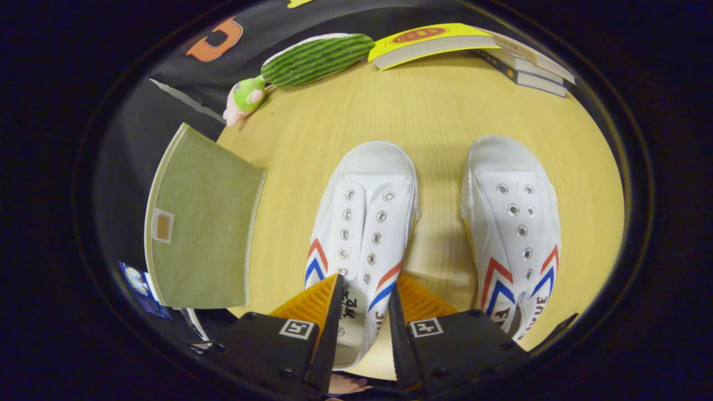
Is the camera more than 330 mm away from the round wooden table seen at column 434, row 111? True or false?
False.
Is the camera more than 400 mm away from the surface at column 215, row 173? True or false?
False.
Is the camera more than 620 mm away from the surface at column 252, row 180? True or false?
False.
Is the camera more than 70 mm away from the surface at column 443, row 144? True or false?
True.
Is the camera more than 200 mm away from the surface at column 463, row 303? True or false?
False.
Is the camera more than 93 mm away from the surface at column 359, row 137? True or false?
True.
